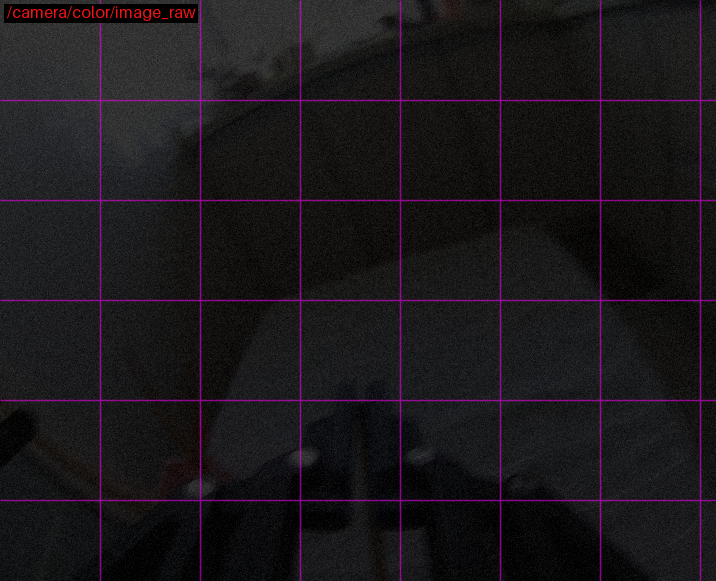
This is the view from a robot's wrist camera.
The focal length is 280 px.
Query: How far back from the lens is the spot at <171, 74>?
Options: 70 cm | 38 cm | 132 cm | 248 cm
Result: 70 cm
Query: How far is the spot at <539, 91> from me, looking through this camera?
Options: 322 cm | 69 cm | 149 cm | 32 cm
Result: 69 cm
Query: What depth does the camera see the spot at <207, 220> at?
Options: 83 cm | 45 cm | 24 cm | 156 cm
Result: 83 cm
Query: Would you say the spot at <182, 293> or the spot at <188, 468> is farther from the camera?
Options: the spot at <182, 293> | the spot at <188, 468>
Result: the spot at <182, 293>
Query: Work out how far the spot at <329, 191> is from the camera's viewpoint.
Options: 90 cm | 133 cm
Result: 90 cm
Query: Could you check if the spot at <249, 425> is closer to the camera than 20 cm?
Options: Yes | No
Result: No
